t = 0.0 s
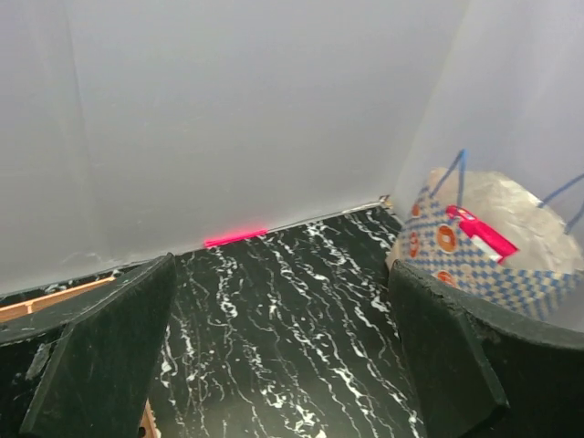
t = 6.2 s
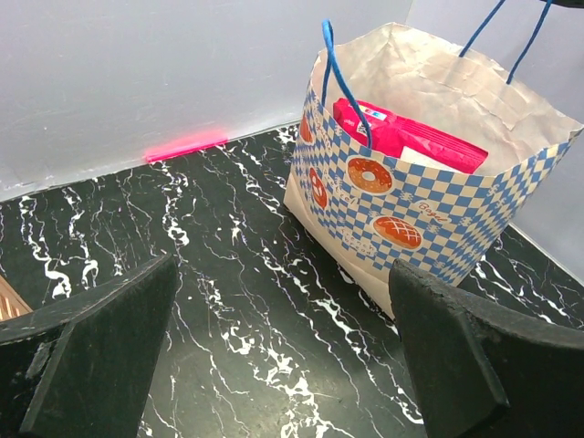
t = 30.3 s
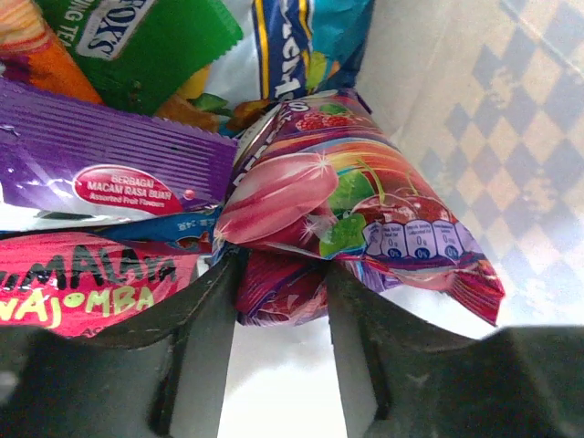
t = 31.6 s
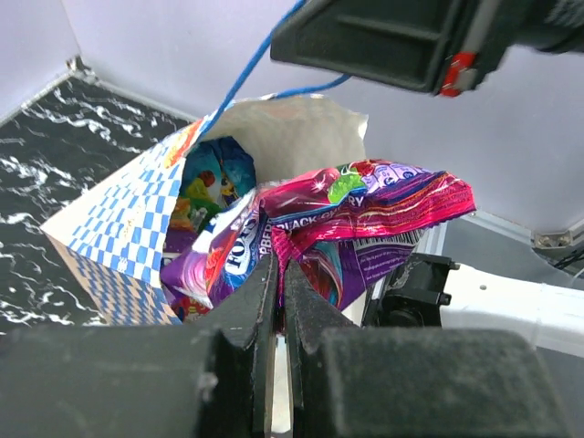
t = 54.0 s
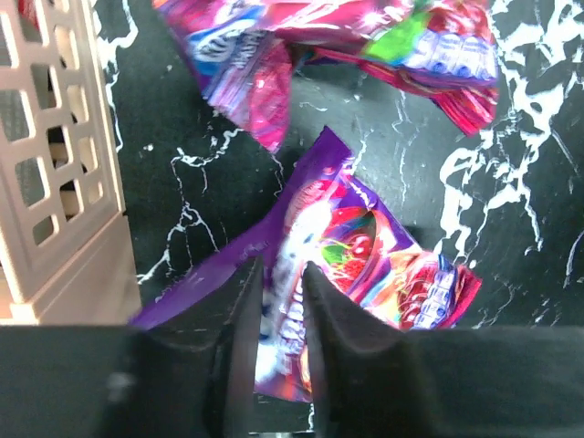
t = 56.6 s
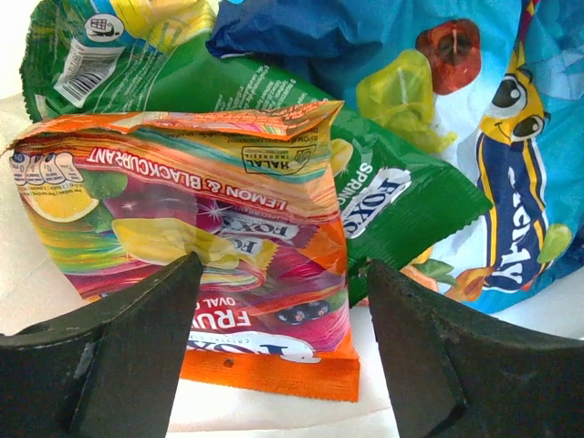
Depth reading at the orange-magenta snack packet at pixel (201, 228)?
5.1 in.
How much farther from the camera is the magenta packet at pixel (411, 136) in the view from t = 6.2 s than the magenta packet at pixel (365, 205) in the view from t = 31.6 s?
8.4 in.
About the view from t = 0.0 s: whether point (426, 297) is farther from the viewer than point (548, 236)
No.
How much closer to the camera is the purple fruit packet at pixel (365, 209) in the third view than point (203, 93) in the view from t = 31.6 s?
22.8 in.
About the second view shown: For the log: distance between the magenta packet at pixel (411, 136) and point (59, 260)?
19.1 in.
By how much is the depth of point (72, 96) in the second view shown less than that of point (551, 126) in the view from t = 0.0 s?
5.0 in.
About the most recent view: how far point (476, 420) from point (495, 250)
4.2 in.
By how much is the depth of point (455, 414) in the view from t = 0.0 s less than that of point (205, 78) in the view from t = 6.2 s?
21.0 in.
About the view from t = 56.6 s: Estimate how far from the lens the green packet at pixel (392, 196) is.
5.0 in.
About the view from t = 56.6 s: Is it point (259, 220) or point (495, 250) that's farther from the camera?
Point (495, 250).
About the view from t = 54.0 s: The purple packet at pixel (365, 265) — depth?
6.4 in.
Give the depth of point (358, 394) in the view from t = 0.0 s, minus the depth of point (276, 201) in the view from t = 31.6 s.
18.5 in.
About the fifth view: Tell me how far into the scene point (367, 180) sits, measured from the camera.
7.6 in.
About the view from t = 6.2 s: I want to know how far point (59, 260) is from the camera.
19.6 in.
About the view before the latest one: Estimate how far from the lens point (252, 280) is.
4.7 in.
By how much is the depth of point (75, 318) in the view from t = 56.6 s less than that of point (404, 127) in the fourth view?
20.0 in.
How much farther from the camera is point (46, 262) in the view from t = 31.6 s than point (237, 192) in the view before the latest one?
12.3 in.
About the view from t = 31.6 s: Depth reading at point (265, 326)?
3.1 in.
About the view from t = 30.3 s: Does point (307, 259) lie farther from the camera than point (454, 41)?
No.
